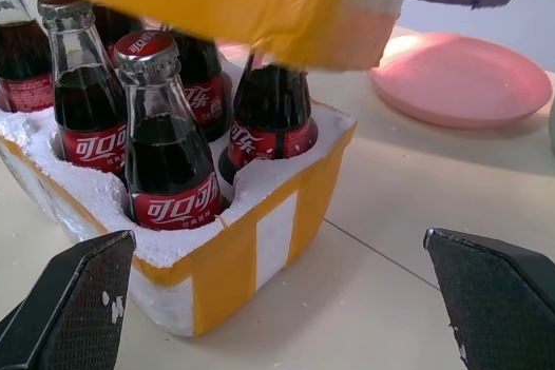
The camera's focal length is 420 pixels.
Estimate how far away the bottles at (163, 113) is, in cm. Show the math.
Real size ≈ 9.5 cm
Edge pixels: (153, 32), (179, 229)
Size in the image = √((179 − 153)² + (229 − 32)²) = 199 px
Depth = focal length × real size ÷ size in the image = 420 × 9.5 ÷ 199 = 20.1 cm
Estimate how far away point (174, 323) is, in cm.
25.1
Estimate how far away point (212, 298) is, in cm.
24.6
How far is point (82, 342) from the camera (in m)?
0.070
